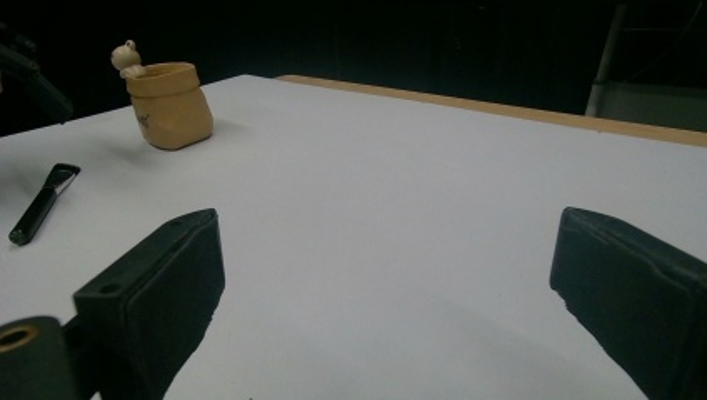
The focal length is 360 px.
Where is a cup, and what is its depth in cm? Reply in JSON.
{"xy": [170, 104], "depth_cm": 37.0}
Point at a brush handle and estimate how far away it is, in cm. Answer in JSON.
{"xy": [39, 214], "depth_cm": 28.0}
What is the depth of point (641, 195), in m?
0.26
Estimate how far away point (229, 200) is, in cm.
29.0
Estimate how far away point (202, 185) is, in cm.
31.6
